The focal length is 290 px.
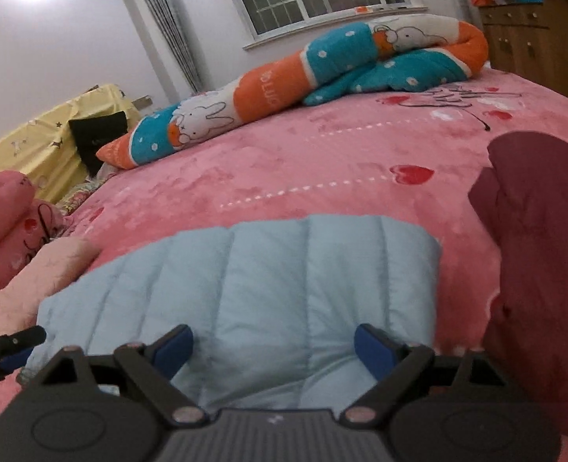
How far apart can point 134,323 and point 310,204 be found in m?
0.226

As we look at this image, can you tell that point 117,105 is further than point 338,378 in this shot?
Yes

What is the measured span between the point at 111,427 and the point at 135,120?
6.207 ft

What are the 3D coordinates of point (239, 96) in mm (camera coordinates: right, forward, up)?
(-123, 767, 385)

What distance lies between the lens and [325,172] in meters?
0.379

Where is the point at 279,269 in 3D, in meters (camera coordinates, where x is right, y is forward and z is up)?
(-0.002, 0.156, -0.020)

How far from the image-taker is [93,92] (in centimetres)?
134.9

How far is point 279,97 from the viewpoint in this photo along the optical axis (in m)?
0.748

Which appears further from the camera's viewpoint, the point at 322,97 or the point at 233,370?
the point at 322,97

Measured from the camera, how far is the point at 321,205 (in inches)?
12.46

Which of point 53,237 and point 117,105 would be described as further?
point 117,105

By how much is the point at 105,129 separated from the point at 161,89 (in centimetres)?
101.2

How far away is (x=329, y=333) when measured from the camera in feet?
0.414

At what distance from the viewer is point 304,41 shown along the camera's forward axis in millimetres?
1863

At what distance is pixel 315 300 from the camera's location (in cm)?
13.8

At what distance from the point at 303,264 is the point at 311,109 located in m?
0.628

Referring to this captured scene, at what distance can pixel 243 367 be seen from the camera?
0.393 feet
